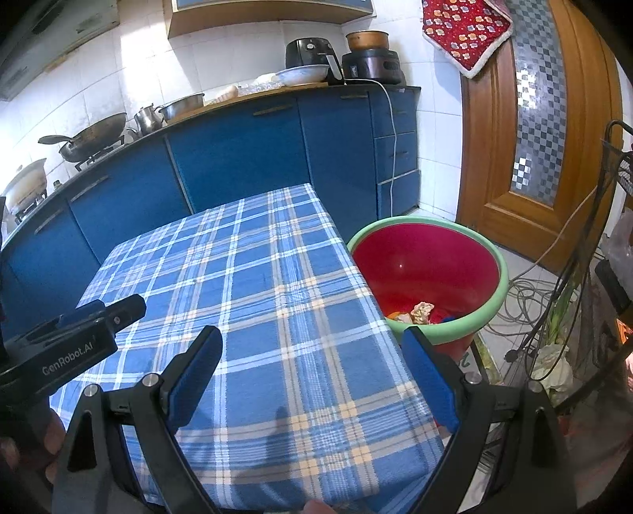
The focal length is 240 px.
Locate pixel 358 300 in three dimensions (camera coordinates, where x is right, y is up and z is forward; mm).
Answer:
(45, -39, 240)

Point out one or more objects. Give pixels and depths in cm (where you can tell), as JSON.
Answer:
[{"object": "wooden door", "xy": [530, 131]}, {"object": "blue plaid cloth", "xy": [253, 285], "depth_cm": 28.9}]

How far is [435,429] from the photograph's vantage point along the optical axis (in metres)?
0.126

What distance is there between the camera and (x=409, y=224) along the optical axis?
0.402 metres

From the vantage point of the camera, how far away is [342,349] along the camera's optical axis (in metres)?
0.200

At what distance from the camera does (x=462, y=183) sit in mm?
1050

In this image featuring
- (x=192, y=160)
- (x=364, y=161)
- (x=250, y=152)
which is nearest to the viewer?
(x=192, y=160)

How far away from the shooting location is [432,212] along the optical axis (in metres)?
1.375

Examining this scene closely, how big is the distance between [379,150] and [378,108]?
0.701 feet

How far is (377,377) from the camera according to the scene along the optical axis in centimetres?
17.2

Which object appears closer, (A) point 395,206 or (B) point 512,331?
(B) point 512,331

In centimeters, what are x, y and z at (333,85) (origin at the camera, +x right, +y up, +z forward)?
(8.1, 72.9, 80.9)

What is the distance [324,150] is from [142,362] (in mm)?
912

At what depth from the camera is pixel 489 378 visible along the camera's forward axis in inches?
13.72

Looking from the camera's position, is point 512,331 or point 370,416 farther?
point 512,331

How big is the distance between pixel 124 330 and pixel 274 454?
27.2cm

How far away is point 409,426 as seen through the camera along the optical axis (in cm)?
13.4

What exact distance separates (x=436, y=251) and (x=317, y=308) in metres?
0.283
